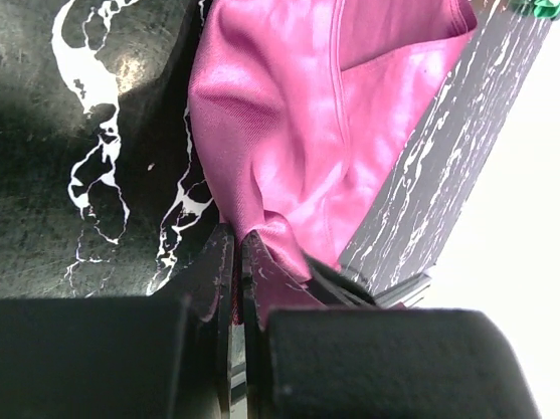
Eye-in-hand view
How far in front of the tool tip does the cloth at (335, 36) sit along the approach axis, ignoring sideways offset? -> 10.7 cm
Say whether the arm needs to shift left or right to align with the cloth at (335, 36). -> Right
